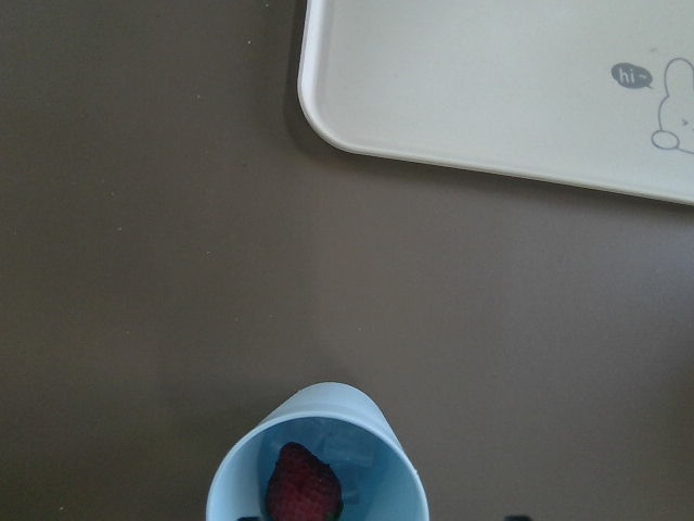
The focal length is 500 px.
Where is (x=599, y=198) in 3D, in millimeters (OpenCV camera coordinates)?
(149, -39, 299)

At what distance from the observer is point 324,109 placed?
27.7 cm

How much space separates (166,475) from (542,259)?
230 millimetres

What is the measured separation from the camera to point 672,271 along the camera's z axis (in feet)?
0.988

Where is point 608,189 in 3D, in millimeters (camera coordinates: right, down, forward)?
(151, -43, 291)

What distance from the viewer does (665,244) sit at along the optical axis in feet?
0.992

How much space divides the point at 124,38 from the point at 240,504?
0.780 ft

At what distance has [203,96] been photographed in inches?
10.60

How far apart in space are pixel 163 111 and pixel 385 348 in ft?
0.564

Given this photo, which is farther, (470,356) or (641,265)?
(641,265)

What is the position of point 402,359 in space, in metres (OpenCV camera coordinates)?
(0.030, 0.052, 0.270)

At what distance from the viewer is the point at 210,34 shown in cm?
27.4

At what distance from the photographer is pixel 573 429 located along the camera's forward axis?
0.280 m

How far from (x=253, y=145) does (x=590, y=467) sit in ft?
0.839

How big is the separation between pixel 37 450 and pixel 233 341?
0.103 m

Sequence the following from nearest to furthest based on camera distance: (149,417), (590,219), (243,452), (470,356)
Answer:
(243,452), (149,417), (470,356), (590,219)

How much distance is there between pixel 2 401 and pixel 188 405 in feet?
0.280

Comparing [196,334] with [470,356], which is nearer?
[196,334]

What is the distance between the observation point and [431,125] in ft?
0.940

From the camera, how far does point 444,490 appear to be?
0.265 meters

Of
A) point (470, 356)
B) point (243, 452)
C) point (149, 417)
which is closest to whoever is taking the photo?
point (243, 452)

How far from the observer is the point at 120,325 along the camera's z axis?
0.820 ft

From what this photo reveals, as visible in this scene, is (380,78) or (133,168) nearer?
(133,168)
